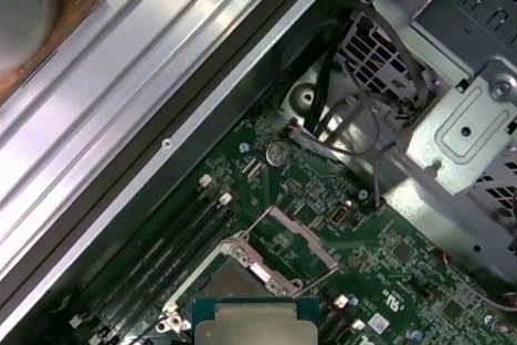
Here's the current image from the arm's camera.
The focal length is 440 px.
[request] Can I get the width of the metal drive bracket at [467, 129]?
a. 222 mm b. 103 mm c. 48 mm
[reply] c
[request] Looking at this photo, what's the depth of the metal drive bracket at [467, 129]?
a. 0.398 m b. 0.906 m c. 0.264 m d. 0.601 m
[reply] c
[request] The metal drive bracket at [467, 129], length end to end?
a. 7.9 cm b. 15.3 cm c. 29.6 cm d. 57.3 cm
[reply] a
